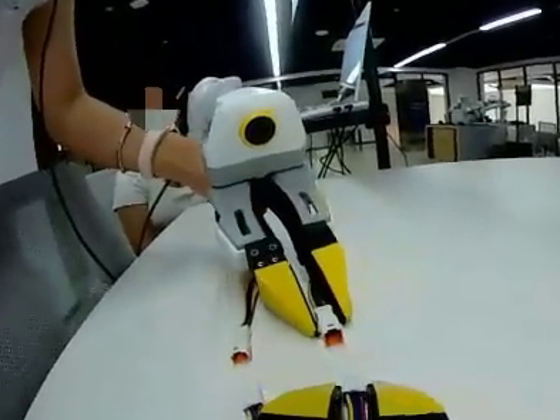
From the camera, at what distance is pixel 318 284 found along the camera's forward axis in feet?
0.586

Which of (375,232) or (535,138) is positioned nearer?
(375,232)

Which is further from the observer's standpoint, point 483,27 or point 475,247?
point 483,27

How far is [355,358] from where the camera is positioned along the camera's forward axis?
5.24 inches

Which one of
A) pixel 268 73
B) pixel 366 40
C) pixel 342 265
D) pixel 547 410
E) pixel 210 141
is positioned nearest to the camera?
pixel 547 410

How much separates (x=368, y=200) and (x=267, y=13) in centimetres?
391.0

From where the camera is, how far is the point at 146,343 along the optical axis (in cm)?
18.3

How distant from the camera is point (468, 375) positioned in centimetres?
10.0

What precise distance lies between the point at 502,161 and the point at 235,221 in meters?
0.692

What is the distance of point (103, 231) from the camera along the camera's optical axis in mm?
360

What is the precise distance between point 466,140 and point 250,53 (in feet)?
13.009

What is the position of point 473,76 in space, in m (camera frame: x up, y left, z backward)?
(3.158, -3.968, -5.145)

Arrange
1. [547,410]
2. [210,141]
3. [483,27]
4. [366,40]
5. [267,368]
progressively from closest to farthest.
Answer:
[547,410], [267,368], [210,141], [366,40], [483,27]

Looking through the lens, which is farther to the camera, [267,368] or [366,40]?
[366,40]

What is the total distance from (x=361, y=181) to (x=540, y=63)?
21.061 ft

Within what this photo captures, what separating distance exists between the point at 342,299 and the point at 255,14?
4.288 meters

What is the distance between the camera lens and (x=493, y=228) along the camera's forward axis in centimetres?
24.0

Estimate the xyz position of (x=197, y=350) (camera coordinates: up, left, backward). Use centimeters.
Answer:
(-8.3, 5.4, -16.6)

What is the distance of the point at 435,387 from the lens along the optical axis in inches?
3.93

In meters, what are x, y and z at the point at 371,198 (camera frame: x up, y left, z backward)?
(0.018, -0.129, -0.418)

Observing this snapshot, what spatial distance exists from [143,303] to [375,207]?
29.2 centimetres

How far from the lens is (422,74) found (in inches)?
210.17

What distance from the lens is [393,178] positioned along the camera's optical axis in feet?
1.752
